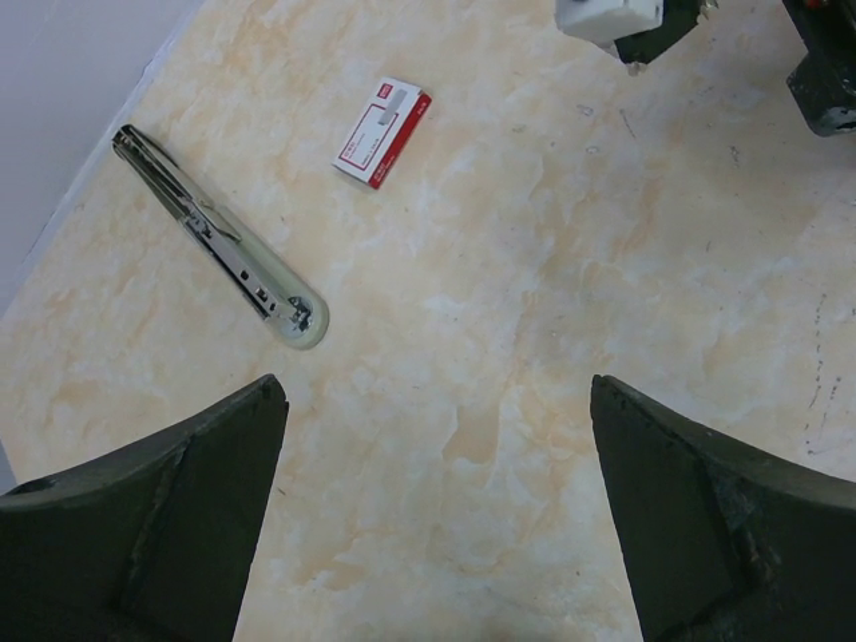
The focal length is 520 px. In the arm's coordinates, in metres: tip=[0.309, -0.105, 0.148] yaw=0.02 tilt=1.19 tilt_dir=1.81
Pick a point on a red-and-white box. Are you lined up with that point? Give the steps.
Red-and-white box: at (396, 106)
Going straight down, the gripper lands at: (566, 421)
Offset right in the picture ≈ -0.089 m
Offset up in the picture ≈ 0.199 m
Picture right, in the arm's axes = (cos(yaw), sin(yaw)) = (cos(0.02), sin(0.02)) = (1.000, 0.020)
Picture up, in the arm's axes = (-sin(yaw), cos(yaw)) = (-0.020, 1.000)
Move = offset right · picture right + offset up · picture up = -0.089 · (1.000, 0.020) + 0.199 · (-0.020, 1.000) = (-0.093, 0.197) m
New position = tip + move = (0.309, -0.105) + (-0.093, 0.197) = (0.216, 0.092) m
Distance to move = √((-0.093)² + 0.197²) = 0.218 m
Lined up (within 0.02 m)? 0.218 ≥ 0.02, so no
